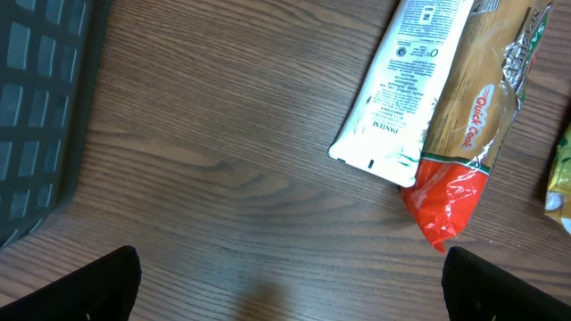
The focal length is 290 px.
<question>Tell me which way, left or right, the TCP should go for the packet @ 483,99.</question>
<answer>right</answer>
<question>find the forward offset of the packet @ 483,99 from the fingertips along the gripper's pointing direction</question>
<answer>about 13.7cm</answer>
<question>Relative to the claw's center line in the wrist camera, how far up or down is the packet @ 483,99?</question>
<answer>up 2.1cm</answer>
